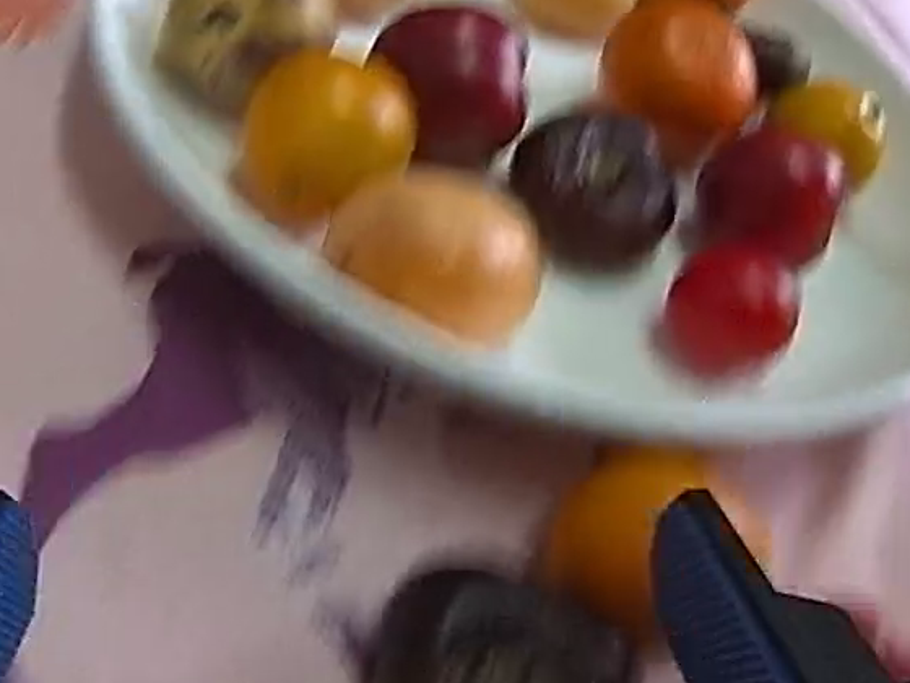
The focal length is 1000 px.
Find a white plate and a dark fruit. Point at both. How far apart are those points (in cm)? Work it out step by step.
White plate: pixel (892, 291), depth ≈ 24.1 cm
Dark fruit: pixel (595, 182), depth ≈ 23.0 cm
Gap across the image ≈ 9.4 cm
Depth gap = 24.1 - 23.0 = 1.1 cm
Straight-line distance = √(gap across the image² + depth gap²) = √(9.4² + 1.1²) = 9.5 cm
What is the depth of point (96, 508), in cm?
17.6
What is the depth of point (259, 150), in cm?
21.1
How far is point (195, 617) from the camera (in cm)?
16.5
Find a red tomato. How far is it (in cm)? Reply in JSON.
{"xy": [730, 314], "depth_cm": 20.5}
